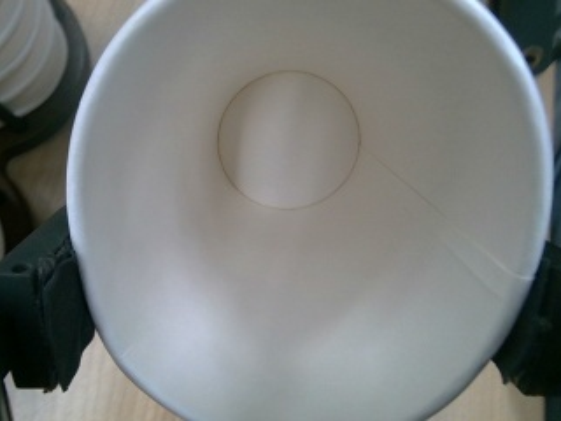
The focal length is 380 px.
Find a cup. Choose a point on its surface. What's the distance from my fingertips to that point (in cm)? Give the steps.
Where the fingertips would meet: at (263, 217), depth ~ 11.2 cm
Cup: at (297, 218), depth ~ 13.7 cm
Ahead = object depth - fingertip depth = 13.7 - 11.2 = 2.5 cm
Right of the fingertips ~ 1.4 cm
Down from the fingertips ~ 0.1 cm
Straight-line distance = sqrt(ahead**2 + right**2 + down**2) = sqrt(2.5**2 + 1.4**2 + 0.1**2) = 2.9 cm
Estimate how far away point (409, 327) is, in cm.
8.5
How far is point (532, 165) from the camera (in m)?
0.069
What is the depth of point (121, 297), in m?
0.083
